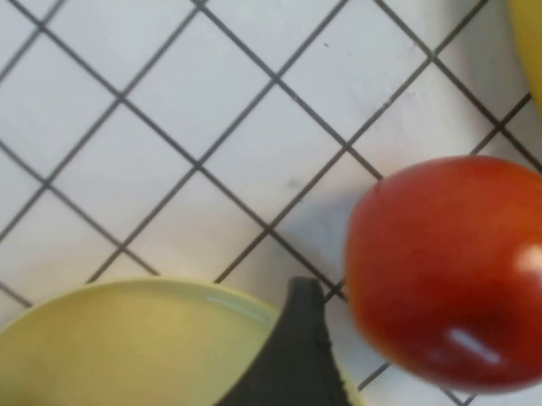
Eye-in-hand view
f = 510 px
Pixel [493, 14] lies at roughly 196 millimeters from the camera.
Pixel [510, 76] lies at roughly 200 millimeters from the camera.
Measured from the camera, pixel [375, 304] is 148 millimeters away.
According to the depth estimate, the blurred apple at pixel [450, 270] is 138 millimeters from the camera.
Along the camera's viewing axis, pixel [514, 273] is 135 millimeters out.
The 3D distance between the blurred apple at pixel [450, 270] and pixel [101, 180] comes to 144 millimeters.
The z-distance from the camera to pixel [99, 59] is 206 millimeters.
